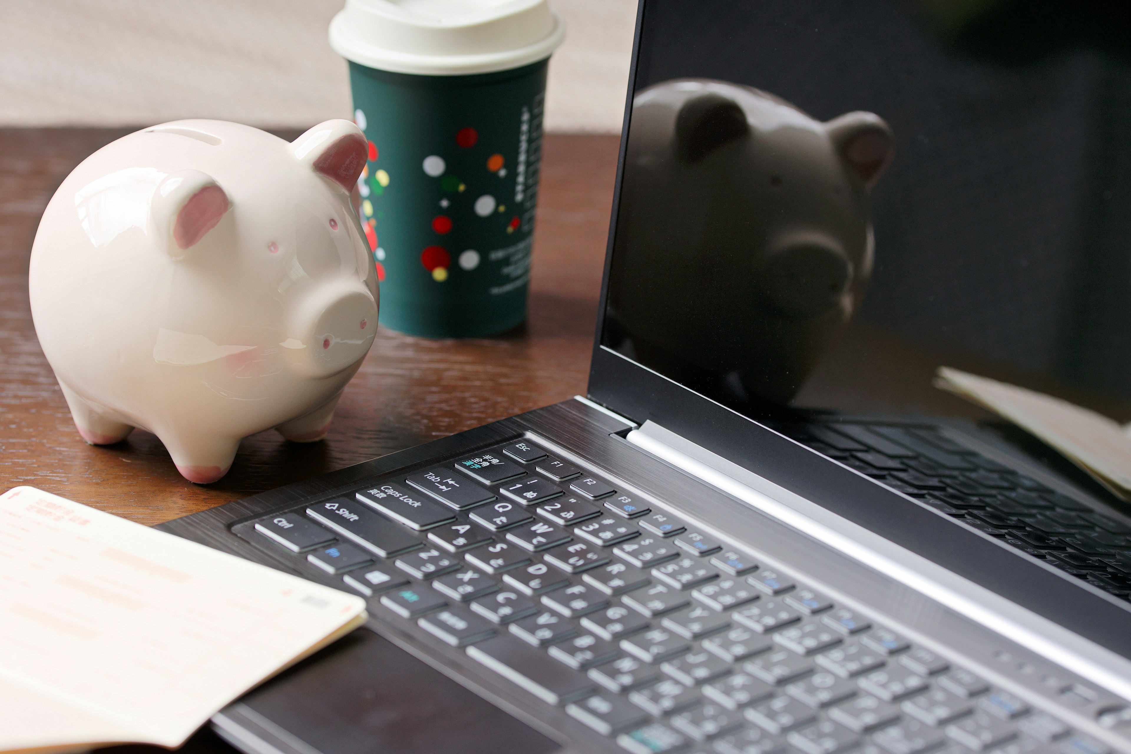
(1) Is the piggy bank located at 206,286's width under 8 cm? Reply YES or NO.
Solution: NO.
(2) Does the piggy bank snout located at 332,329 fit in 5 cm of space side to side? Reply YES or NO.
Solution: YES.
(3) Need the piggy bank leg located at 200,454's length.
Solution: 2.5 cm.
(4) Give me the width of the piggy bank ear located at 185,209, please.
Solution: 2.4 cm.
